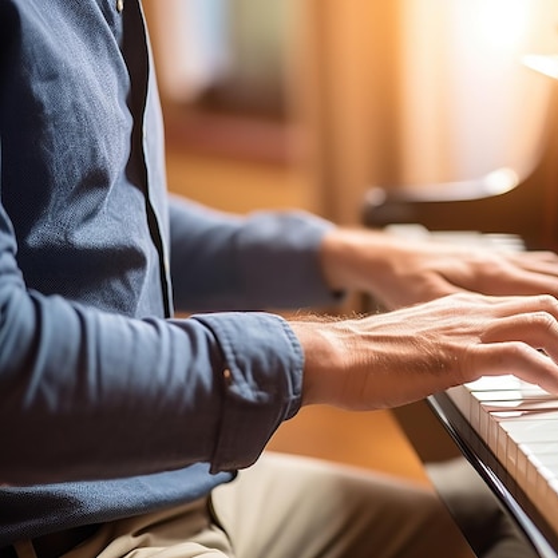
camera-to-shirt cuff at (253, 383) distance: 902 millimetres
